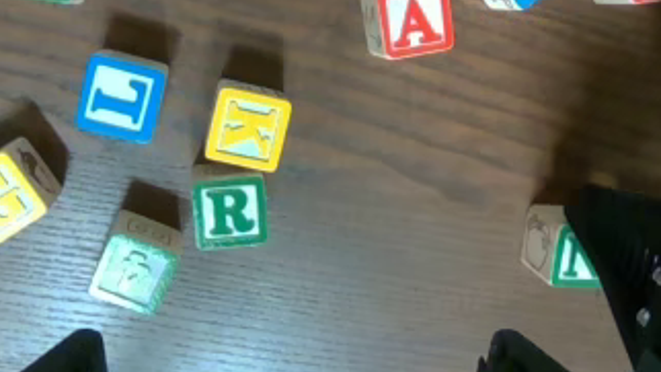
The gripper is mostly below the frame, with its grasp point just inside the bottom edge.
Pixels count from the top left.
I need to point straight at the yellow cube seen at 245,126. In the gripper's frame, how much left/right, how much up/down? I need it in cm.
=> 1.7 cm to the left; 4.5 cm down
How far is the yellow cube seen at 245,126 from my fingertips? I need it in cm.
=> 18.0 cm
